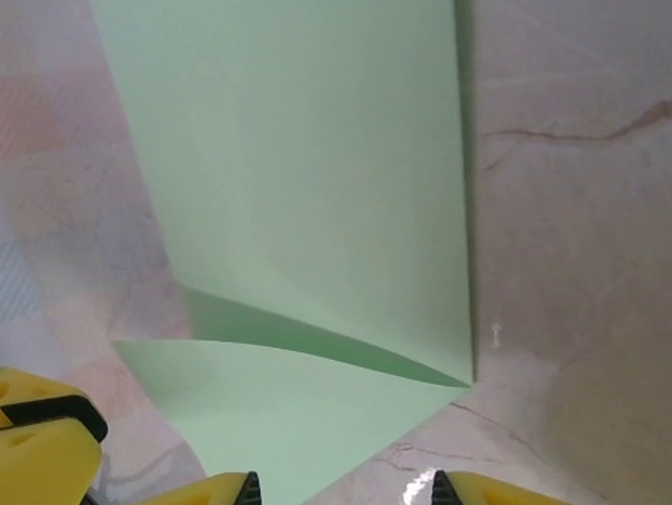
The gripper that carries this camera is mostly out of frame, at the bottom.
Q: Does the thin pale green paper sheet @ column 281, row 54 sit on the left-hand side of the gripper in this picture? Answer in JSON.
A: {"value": true}
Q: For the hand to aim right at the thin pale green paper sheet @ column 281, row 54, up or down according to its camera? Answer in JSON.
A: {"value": "up"}
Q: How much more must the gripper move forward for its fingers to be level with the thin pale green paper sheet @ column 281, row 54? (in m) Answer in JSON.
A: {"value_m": 0.050}
